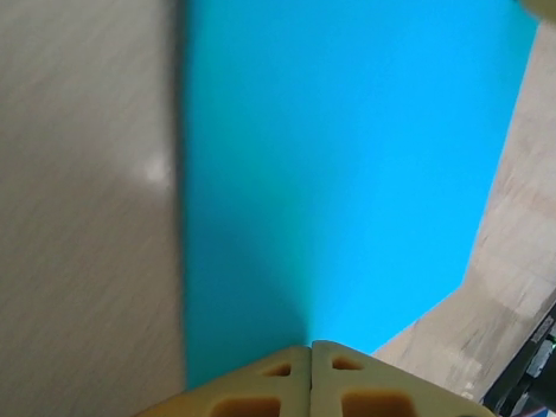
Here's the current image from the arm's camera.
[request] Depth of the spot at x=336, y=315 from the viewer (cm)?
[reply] 10.0
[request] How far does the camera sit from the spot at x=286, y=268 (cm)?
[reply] 7.8
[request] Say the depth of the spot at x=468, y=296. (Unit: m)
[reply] 0.179
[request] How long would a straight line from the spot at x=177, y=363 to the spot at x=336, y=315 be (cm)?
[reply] 4.1
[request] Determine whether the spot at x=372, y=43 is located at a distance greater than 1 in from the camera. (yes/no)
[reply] yes
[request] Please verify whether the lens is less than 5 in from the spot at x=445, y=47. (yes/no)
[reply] yes
